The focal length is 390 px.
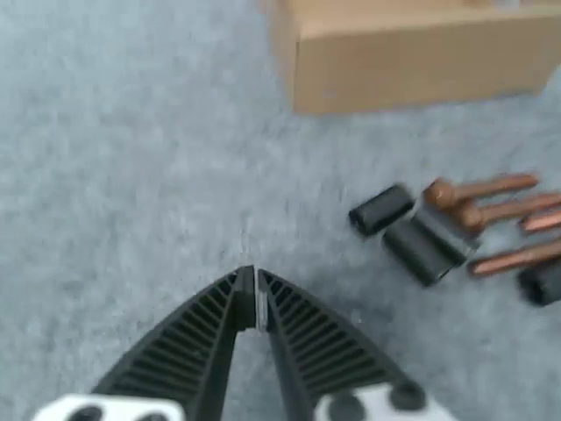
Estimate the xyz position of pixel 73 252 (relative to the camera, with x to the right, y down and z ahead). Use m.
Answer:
(-0.110, 0.022, 0.211)

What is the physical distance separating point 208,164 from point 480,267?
165 millimetres

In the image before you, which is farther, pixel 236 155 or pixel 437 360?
pixel 236 155

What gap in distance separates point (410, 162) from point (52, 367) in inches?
8.89

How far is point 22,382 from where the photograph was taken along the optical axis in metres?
0.175

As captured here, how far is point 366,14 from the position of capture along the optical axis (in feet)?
1.134

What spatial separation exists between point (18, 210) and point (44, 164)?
3.4 cm

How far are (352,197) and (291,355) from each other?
157 millimetres

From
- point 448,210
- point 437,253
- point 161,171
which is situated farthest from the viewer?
point 161,171

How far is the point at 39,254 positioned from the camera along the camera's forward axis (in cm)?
21.0

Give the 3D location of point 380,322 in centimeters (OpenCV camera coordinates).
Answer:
(5.0, 5.5, 19.5)

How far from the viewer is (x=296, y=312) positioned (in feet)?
0.353

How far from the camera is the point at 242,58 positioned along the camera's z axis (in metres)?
0.310

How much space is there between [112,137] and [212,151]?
0.066 meters

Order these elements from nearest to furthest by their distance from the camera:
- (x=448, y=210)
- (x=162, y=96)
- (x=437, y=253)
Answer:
(x=437, y=253) → (x=448, y=210) → (x=162, y=96)

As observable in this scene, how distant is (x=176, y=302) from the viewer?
0.198 meters

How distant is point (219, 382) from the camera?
0.314 ft

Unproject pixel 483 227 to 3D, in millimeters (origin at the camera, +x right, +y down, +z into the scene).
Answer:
(110, 9, 213)

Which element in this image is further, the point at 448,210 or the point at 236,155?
the point at 236,155

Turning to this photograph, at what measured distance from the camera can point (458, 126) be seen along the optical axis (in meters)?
0.273

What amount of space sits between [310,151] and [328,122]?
0.098 ft

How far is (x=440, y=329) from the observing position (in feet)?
0.637

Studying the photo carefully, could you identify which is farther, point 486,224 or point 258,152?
point 258,152
